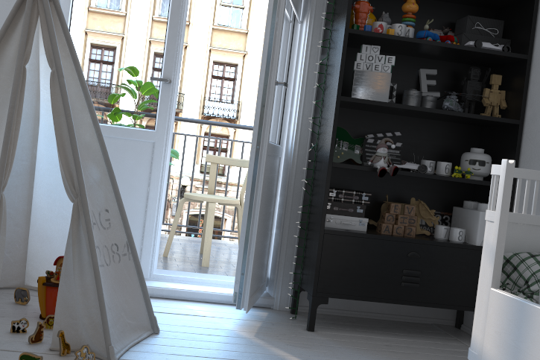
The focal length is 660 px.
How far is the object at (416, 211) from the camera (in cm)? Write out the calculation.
Edge pixels: (380, 208), (438, 221)
Physical span: about 29.1 cm
Span in pixels = sqrt((438 - 380)^2 + (221 - 208)^2) = 59 px
Depth = focal length * physical span / span in pixels = 660 * 29.1 / 59 = 325.5 cm
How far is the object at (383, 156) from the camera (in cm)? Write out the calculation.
Edge pixels: (383, 138), (383, 176)
Physical span: about 17.5 cm
Span in pixels = 176 - 138 = 38 px
Depth = focal length * physical span / span in pixels = 660 * 17.5 / 38 = 303.9 cm
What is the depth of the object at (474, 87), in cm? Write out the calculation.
Edge pixels: (479, 67), (464, 112)
Physical span: about 23.3 cm
Span in pixels = sqrt((479 - 464)^2 + (112 - 67)^2) = 47 px
Depth = focal length * physical span / span in pixels = 660 * 23.3 / 47 = 327.2 cm
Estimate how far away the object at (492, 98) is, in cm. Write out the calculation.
Edge pixels: (495, 74), (494, 117)
Physical span: about 20.8 cm
Span in pixels = sqrt((495 - 494)^2 + (117 - 74)^2) = 43 px
Depth = focal length * physical span / span in pixels = 660 * 20.8 / 43 = 319.3 cm
